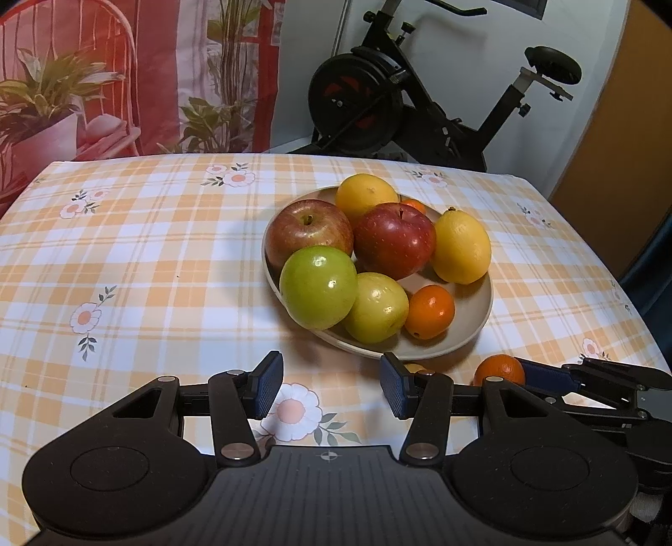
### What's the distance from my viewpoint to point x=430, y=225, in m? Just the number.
0.235

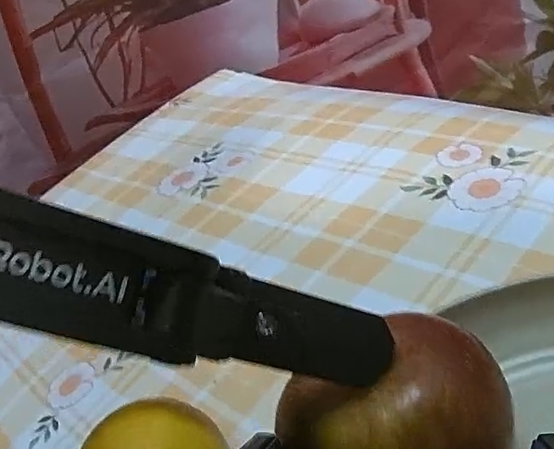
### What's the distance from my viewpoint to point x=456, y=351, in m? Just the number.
0.152

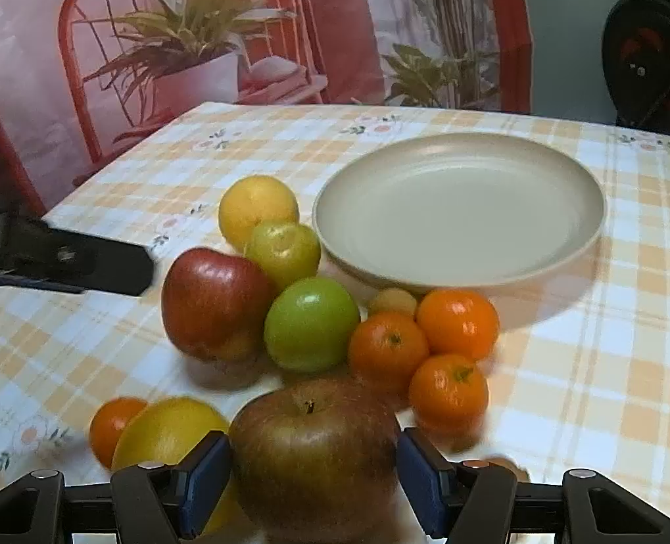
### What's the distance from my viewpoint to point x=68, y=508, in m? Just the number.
0.077

